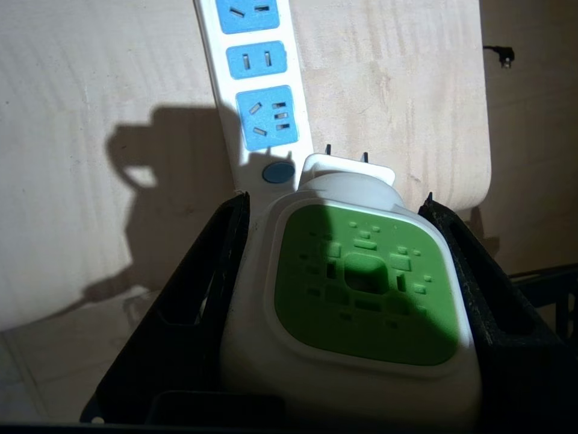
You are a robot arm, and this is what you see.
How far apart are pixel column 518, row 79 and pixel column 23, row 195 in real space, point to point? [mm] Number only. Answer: 1156
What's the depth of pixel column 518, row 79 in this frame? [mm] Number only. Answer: 1026
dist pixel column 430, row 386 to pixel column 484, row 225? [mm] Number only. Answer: 1168
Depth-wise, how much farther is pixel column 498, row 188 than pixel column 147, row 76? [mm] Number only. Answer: 847
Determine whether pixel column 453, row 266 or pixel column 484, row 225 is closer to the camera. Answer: pixel column 453, row 266
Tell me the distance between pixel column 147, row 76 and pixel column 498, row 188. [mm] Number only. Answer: 1086
